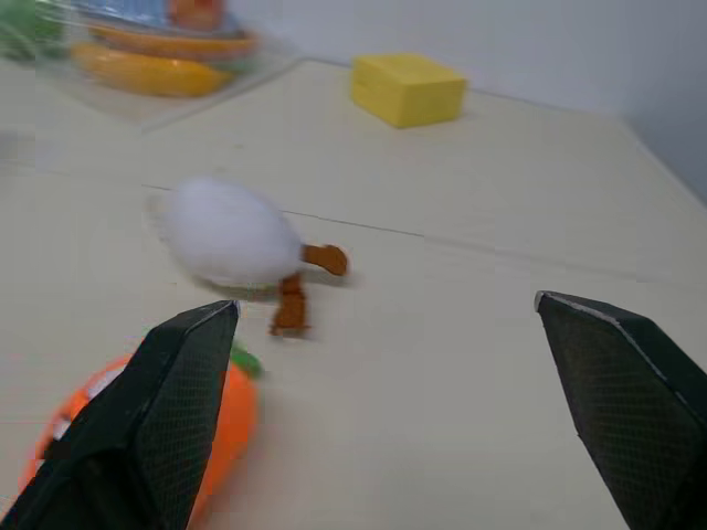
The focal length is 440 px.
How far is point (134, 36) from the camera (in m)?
0.423
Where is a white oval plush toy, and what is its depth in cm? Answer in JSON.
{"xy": [227, 234], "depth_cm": 23.5}
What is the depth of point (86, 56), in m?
0.451
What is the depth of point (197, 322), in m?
0.079
